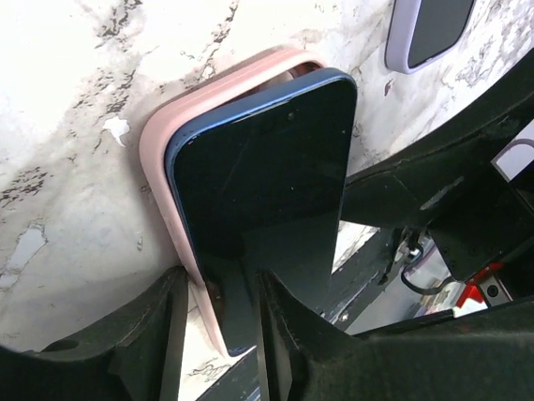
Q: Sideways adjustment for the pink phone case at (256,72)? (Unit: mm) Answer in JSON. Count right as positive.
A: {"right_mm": 13}
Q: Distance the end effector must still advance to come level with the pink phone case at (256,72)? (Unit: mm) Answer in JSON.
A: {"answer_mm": 31}
